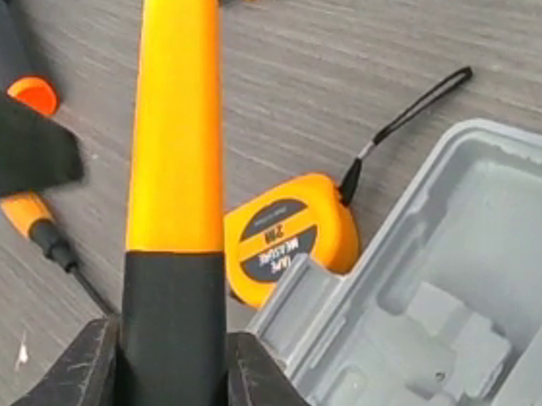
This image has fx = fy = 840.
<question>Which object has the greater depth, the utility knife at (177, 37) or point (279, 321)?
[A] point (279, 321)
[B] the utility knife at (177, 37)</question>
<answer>[A] point (279, 321)</answer>
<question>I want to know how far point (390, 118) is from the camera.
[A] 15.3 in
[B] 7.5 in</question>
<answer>[A] 15.3 in</answer>
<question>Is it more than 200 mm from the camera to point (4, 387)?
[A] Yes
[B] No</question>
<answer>[A] Yes</answer>
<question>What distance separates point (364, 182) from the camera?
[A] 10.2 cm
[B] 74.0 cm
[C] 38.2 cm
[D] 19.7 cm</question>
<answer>[C] 38.2 cm</answer>
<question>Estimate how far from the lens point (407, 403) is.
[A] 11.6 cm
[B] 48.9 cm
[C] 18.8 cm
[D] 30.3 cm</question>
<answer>[D] 30.3 cm</answer>
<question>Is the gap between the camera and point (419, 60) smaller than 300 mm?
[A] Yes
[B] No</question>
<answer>[B] No</answer>
